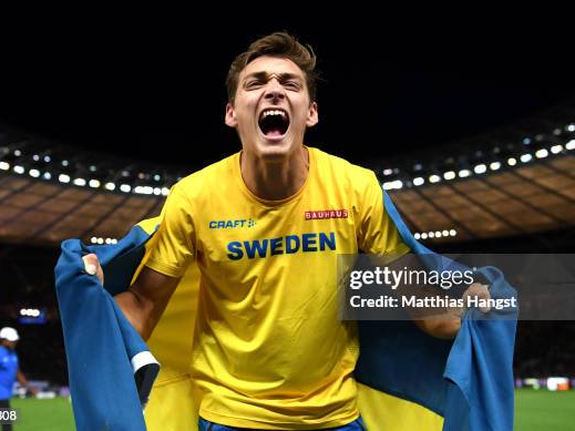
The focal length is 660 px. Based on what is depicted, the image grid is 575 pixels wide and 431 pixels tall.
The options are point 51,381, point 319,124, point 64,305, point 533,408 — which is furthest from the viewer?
point 51,381

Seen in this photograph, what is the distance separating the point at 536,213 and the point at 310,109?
25.6 meters

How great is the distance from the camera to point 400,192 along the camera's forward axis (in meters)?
26.3

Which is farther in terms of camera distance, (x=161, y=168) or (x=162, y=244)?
(x=161, y=168)

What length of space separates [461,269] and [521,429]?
1032 centimetres

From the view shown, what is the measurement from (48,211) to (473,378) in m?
25.5

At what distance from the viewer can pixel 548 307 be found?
27.4 m

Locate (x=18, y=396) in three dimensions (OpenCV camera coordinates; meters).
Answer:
(-10.40, 6.98, 25.27)

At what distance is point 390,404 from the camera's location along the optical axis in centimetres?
315

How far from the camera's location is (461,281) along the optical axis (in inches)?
112

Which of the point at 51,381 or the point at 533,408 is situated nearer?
the point at 533,408

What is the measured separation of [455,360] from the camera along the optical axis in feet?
8.47

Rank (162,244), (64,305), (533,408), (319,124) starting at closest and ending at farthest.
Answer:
(64,305)
(162,244)
(533,408)
(319,124)

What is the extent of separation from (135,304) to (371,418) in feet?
4.05

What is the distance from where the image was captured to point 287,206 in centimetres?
292

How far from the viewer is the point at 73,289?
2.45m

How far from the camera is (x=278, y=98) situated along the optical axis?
2941 millimetres

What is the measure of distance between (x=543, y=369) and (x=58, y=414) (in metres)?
23.7

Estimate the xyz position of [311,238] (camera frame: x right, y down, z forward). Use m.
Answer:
(0.11, 0.10, 2.86)

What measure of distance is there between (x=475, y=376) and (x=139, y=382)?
1.36 metres

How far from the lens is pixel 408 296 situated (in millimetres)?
2997

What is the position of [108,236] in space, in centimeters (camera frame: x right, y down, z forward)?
(-820, 96, 2995)

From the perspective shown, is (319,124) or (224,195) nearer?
(224,195)
